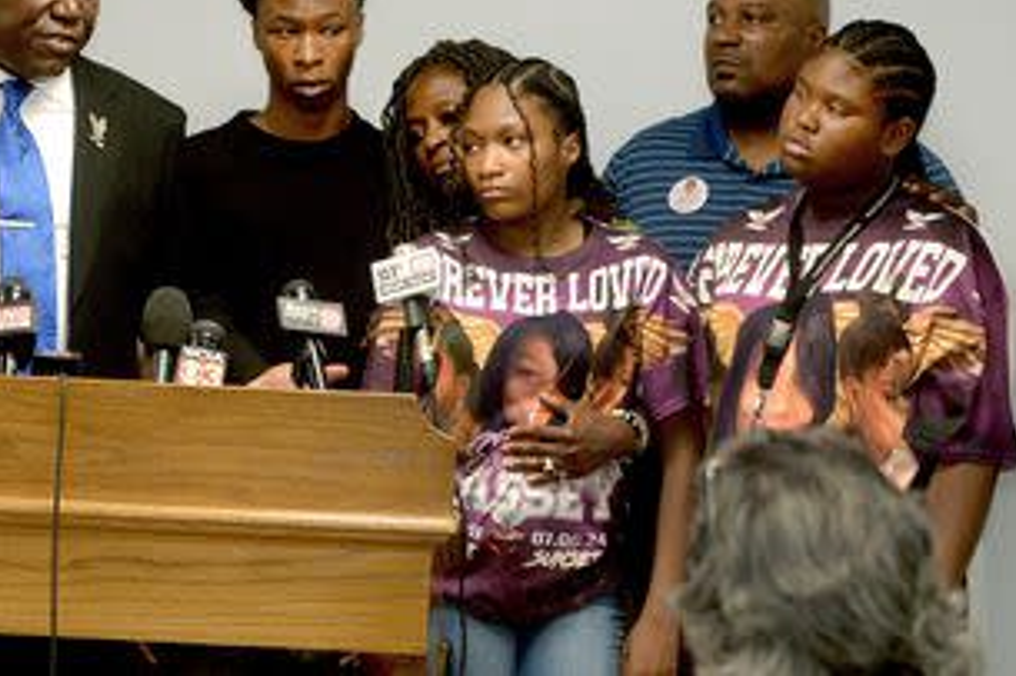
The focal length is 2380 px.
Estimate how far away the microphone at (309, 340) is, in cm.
366.6
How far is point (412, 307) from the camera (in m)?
3.947
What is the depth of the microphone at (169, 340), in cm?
361.7
